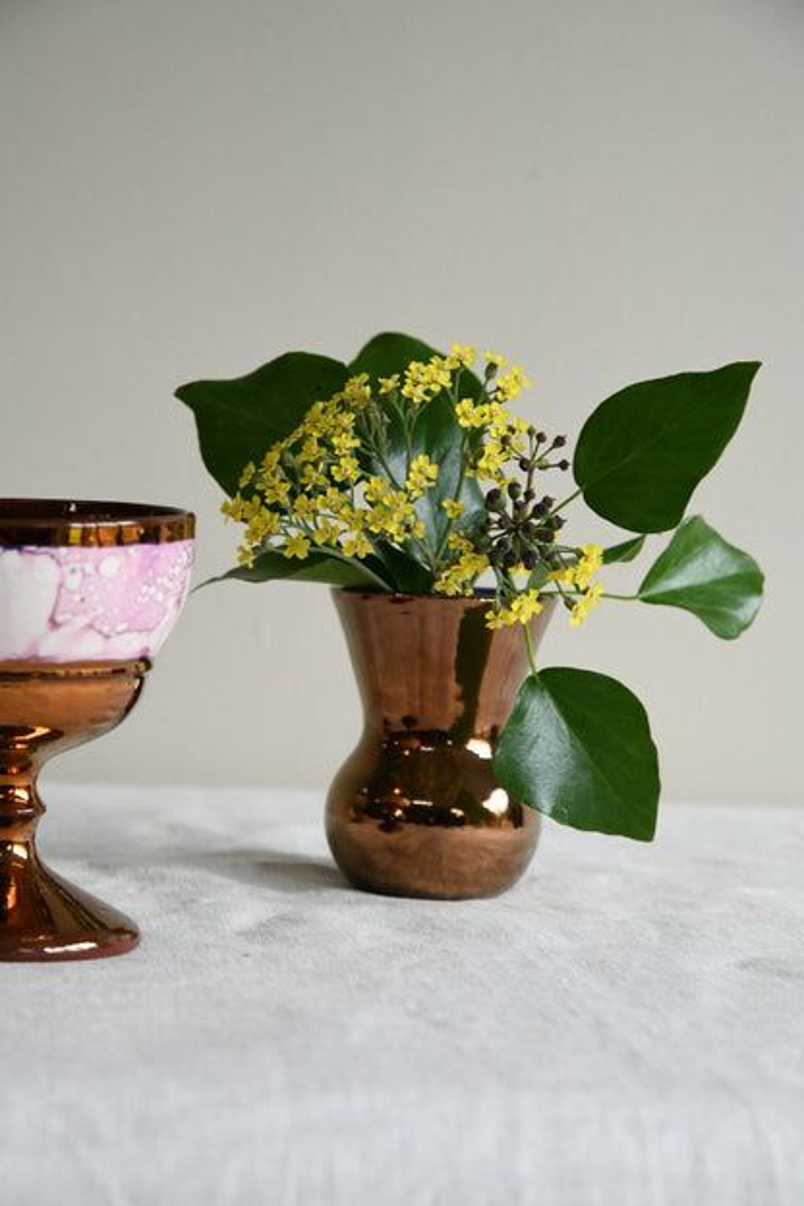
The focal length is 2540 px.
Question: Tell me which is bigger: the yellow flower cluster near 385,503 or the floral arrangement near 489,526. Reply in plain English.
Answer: the floral arrangement

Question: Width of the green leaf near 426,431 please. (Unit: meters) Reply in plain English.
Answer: Approximately 0.05 metres.

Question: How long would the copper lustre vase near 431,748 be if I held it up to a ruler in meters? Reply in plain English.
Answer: It measures roughly 0.11 metres.

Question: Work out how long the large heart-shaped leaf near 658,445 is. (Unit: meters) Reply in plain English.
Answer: I'd put the large heart-shaped leaf near 658,445 at 0.08 metres.

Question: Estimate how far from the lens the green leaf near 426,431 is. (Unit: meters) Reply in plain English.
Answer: I'd say 0.93 metres.

